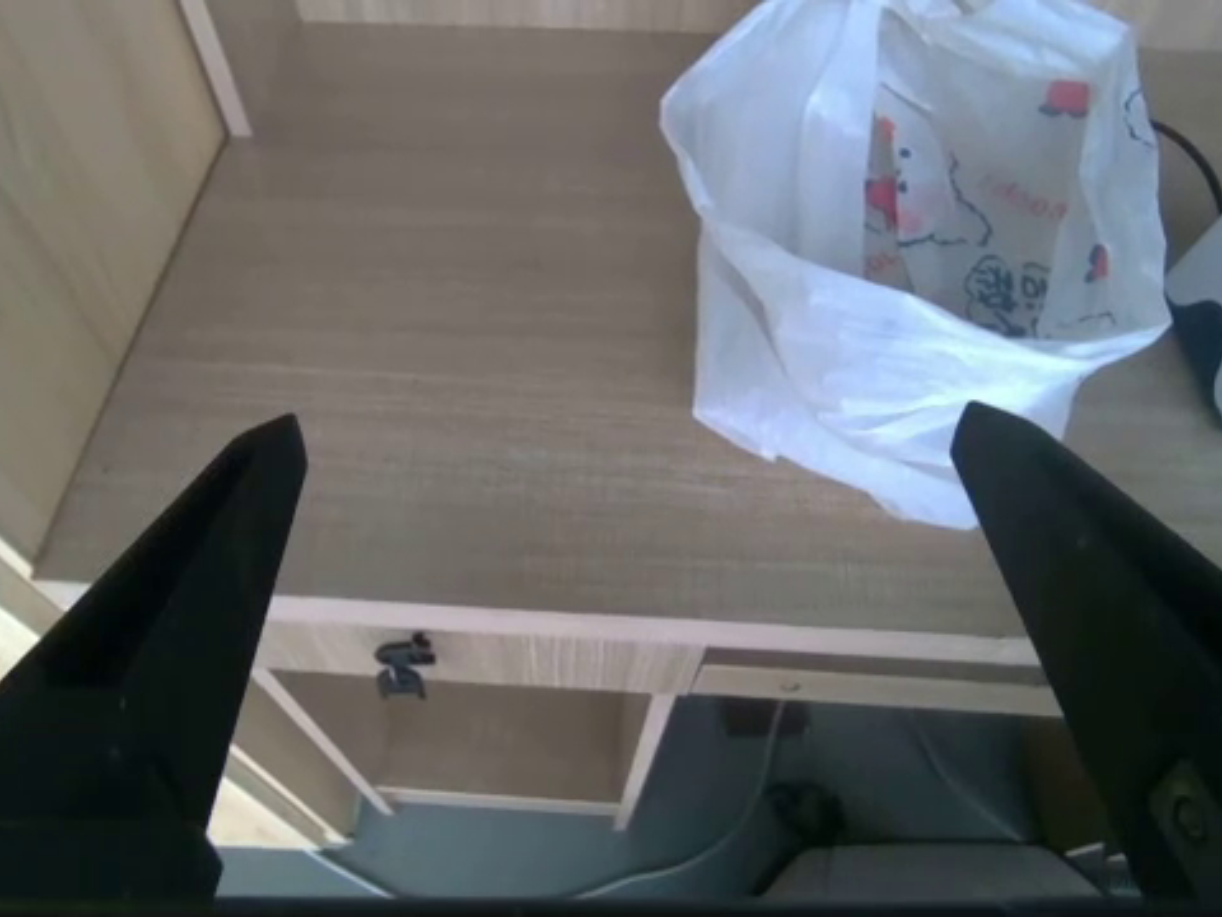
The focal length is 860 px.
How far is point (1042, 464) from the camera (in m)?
0.105
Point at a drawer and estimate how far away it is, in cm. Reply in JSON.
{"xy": [528, 661], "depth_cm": 45.6}
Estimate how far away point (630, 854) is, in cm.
94.1
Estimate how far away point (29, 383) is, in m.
0.371
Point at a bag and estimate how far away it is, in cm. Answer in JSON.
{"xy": [912, 136], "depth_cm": 49.9}
